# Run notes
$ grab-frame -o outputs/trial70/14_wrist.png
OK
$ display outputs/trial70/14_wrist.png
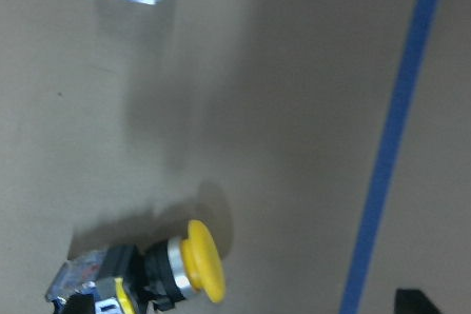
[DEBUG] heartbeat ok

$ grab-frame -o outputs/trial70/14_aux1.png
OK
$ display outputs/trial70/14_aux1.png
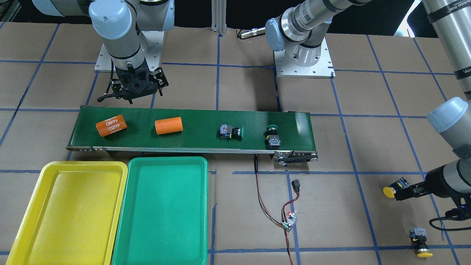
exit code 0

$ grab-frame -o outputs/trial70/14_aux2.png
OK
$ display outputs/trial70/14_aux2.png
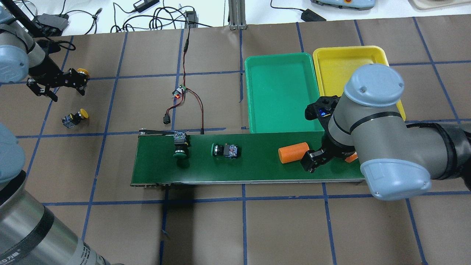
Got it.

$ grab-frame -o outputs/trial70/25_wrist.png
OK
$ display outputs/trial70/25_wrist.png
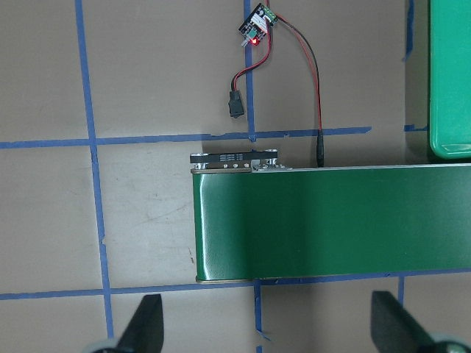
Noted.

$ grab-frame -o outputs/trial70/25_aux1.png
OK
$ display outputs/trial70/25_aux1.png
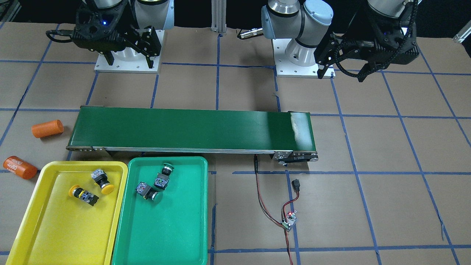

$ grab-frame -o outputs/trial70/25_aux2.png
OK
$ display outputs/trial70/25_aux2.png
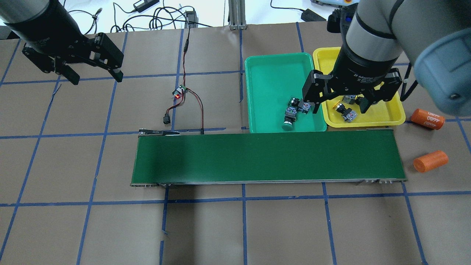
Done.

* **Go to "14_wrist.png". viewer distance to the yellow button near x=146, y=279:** 22.7 cm
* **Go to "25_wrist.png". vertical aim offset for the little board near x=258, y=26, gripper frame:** up: 23.6 cm
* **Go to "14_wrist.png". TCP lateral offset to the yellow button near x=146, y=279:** left: 3.9 cm
